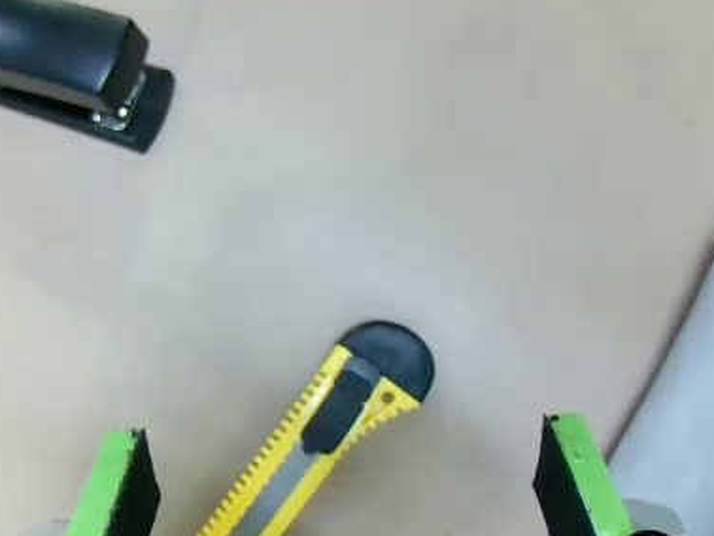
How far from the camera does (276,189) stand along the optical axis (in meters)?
0.25

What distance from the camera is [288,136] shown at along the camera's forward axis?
9.92 inches

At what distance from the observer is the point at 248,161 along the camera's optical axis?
9.77 inches

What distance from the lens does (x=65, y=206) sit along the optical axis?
234 mm

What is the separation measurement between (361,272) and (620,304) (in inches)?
4.35

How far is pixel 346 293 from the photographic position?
251 millimetres

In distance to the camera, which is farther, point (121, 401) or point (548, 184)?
point (548, 184)

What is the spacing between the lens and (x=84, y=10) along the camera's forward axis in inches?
7.73

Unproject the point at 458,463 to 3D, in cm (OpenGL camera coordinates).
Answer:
(3.9, -7.4, -25.3)

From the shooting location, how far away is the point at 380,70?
0.858 ft

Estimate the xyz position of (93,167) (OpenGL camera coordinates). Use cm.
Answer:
(-9.6, 3.7, -23.7)

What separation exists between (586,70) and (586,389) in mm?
135

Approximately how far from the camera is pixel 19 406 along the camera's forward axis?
0.22 meters

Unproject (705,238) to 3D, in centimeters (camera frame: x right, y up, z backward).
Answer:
(15.8, 1.3, -28.5)

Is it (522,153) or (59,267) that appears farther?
(522,153)

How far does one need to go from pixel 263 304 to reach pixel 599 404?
0.14 meters

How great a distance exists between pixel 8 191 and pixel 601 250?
23.4cm

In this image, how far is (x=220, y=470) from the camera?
236 mm

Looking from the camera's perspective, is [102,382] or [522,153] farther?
[522,153]

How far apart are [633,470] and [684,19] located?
8.29 inches

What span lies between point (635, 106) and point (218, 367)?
0.21m
